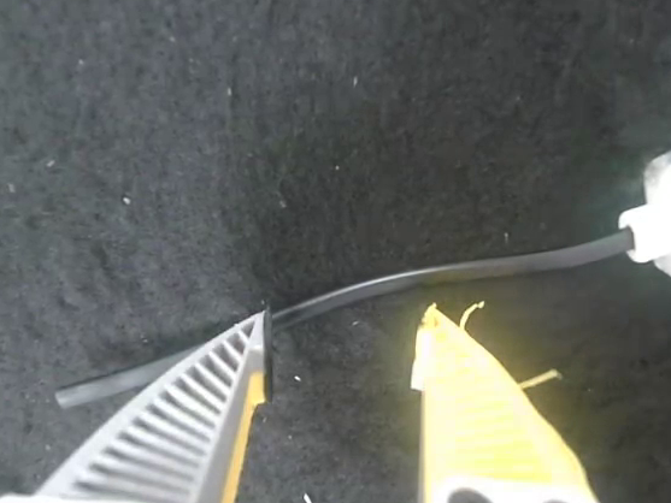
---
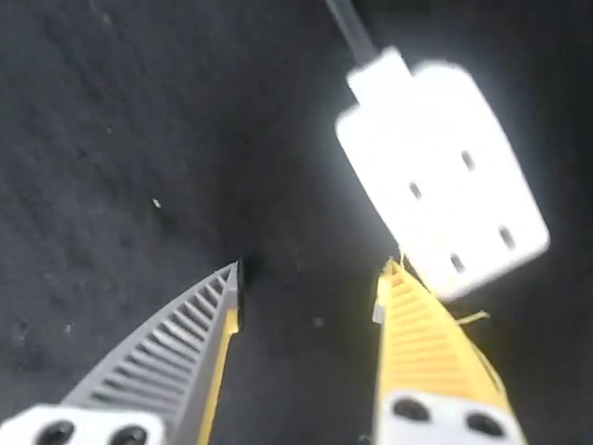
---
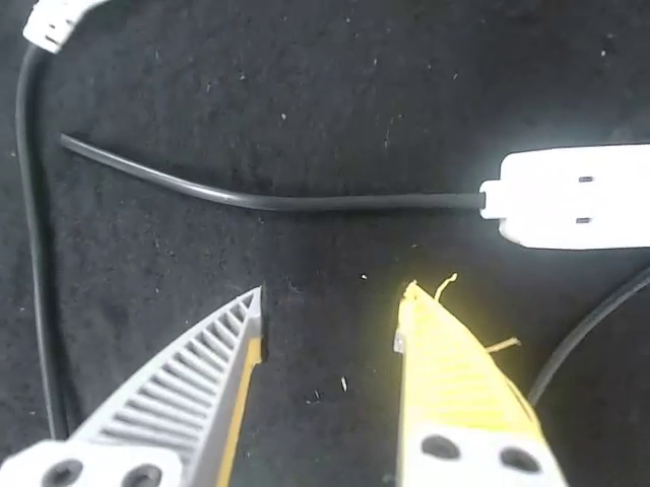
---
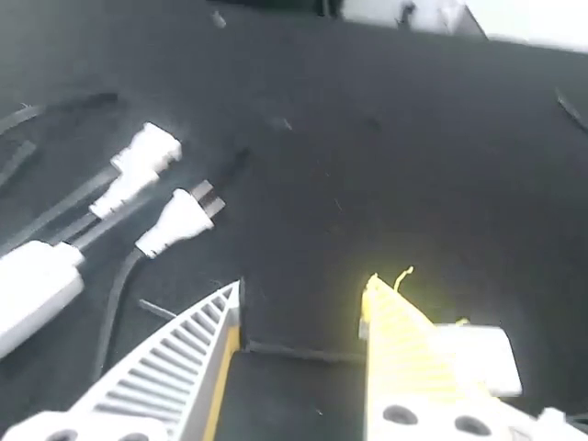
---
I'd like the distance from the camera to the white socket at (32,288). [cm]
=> 19.9 cm
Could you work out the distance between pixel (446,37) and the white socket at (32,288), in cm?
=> 41.8 cm
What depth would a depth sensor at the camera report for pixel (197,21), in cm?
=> 37.6 cm
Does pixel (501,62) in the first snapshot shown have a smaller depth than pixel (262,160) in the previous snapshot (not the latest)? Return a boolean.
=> True
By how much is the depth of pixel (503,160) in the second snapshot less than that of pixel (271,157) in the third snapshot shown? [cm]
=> 3.4 cm
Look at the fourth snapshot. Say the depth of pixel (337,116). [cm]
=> 32.4 cm
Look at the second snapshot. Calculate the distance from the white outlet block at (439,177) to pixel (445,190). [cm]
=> 0.5 cm
